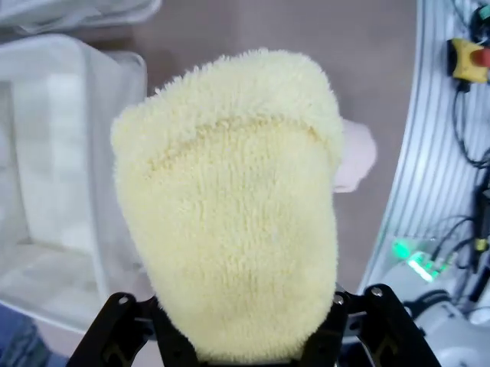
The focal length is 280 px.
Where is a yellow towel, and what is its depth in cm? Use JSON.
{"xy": [229, 214], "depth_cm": 7.1}
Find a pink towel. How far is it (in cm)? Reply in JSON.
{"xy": [357, 157], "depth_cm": 24.7}
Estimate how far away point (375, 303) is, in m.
0.093
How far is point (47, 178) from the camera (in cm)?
30.4
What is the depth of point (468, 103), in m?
0.431
